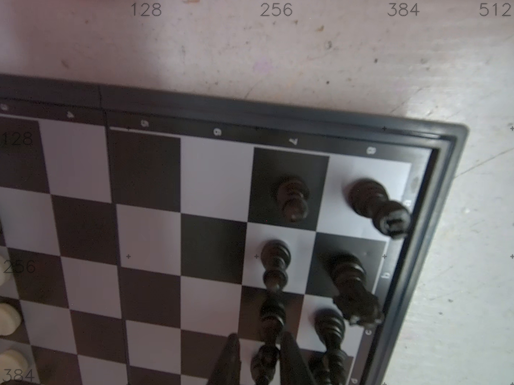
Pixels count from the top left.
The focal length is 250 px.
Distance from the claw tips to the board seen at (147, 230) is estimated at 63 mm.
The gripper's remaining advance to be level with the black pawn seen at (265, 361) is 6 mm.
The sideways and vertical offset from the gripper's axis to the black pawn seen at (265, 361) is 5 mm right and 14 mm down.
